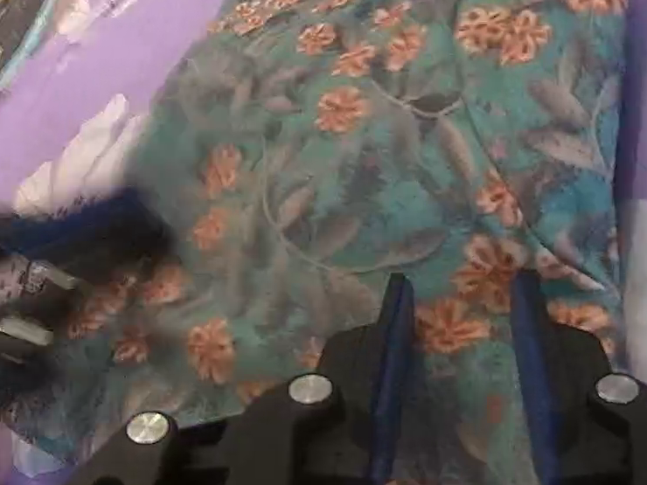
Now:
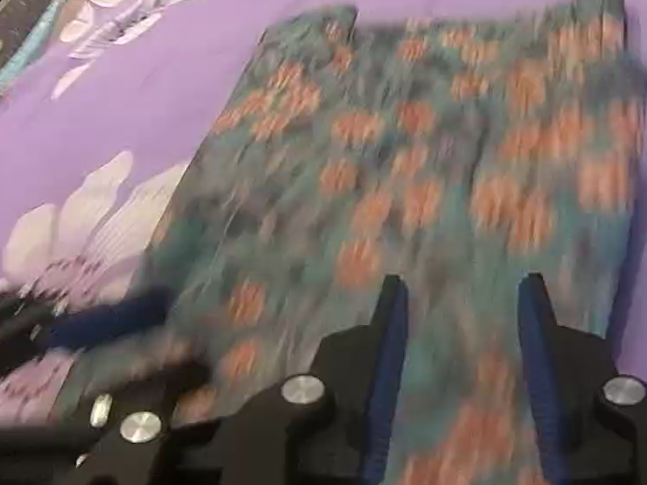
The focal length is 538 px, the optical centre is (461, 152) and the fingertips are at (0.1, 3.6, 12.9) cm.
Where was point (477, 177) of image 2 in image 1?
[461, 12]
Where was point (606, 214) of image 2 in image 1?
[602, 23]
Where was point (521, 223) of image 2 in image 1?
[512, 46]
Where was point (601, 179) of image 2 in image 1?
out of view
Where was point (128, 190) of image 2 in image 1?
[122, 126]
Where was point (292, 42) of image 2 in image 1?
out of view
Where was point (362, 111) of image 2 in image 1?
out of view
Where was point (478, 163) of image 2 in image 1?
[461, 1]
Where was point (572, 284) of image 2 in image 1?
[572, 93]
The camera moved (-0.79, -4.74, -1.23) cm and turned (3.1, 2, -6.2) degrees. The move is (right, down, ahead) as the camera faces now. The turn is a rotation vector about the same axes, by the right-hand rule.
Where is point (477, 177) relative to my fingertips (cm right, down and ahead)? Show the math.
Same point in image 1: (461, 12)
Lens distortion: small
Corrected for the turn = (461, 12) rotated by (-3.1, -2, 6.2) degrees = (456, 42)
Disparity in y = 42 - 177 = -135 px
Pixels from centre = 42 - 152 = -110 px
Depth = (focal length * move down - pixels from centre * move ahead) / disparity = (538 * (-4.74) - (-110) * (-1.23)) / (-135) = (-2550.12 - 135.3) / (-135) = -2685.42 / (-135) = 19.9 cm
Right of the camera = (x - centre x) * depth / focal length = (477 - 461) * 19.9 / 538 = 0.6 cm
Down from the camera = (y - centre y) * depth / focal length = (177 - 152) * 19.9 / 538 = 0.9 cm
Offset = (right, down, depth) - fingertips = (0.6, 0.9, 19.9) - (0.1, 3.6, 12.9) = (0.5, -2.7, 7.0) cm
Between the fingers? no
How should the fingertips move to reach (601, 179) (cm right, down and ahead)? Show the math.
Same point in image 1: out of view, so can't triangulate
Depth by eye: about 17.1 cm
Right of the camera: about 4.6 cm
Down from the camera: about 0.9 cm
Offset = (right, down, depth) - fingertips = (4.6, 0.9, 17.1) - (0.1, 3.6, 12.9) = (4.5, -2.7, 4.2) cm
Between the fingers? no
